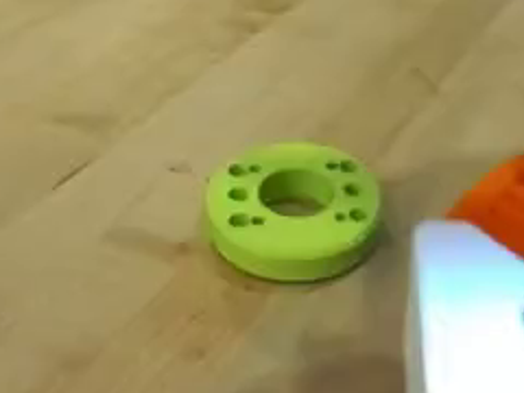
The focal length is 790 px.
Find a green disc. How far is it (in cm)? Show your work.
Pixel: (293, 191)
Opposite edges: (206, 211), (378, 211)
Size in the image = 378 − 206 = 172 px
Physical size ≈ 8.3 cm
Distance = focal length × physical size ÷ size in the image = 790 × 8.3 ÷ 172 = 38.1 cm
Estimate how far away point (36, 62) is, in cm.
51.3
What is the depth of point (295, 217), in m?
0.408
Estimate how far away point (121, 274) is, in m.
0.372
